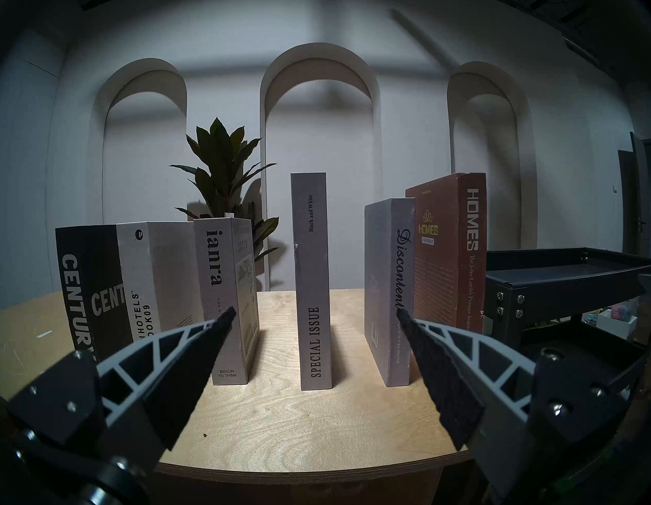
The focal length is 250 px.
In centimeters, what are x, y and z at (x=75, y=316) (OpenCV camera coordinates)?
(-33.9, 8.7, 27.6)

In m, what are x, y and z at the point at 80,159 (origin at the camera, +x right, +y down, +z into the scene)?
(-1.759, -0.669, 1.435)

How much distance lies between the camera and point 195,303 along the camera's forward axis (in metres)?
0.40

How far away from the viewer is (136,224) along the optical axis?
281 mm

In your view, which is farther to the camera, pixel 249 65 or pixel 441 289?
pixel 249 65

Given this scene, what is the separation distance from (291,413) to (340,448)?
0.234ft

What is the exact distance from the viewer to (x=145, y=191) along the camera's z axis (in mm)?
1680

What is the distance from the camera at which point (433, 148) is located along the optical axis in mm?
1646

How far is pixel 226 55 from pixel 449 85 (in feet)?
5.51

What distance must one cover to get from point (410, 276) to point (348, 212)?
157.4 cm

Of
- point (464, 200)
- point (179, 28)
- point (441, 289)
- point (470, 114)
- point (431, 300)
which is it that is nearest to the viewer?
point (464, 200)

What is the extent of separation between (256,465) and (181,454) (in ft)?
0.24

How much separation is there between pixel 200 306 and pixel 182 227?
140mm

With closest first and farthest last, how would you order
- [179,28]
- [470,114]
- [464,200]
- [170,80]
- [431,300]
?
[464,200], [431,300], [179,28], [170,80], [470,114]

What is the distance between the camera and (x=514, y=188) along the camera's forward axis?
1925 mm

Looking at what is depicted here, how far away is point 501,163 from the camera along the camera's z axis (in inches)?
74.67

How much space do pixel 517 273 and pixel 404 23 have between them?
205.8 centimetres

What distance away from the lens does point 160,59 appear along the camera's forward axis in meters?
1.43

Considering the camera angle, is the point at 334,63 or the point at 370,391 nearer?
the point at 370,391

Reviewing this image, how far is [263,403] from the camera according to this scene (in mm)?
284

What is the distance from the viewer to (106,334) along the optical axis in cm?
30.6

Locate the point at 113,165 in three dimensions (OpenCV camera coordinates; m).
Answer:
(-1.604, -0.660, 1.637)
